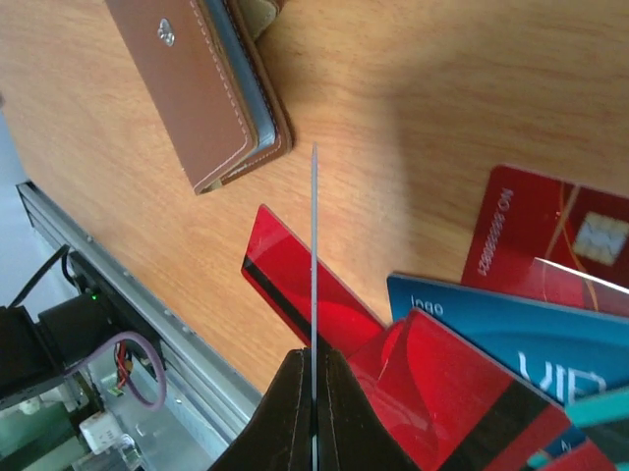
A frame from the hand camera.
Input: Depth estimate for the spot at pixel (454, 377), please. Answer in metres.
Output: 0.132m
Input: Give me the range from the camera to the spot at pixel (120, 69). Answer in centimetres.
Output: 21.8cm
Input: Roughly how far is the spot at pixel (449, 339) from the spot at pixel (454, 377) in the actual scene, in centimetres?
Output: 1.6cm
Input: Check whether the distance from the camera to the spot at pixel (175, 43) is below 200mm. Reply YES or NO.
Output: YES
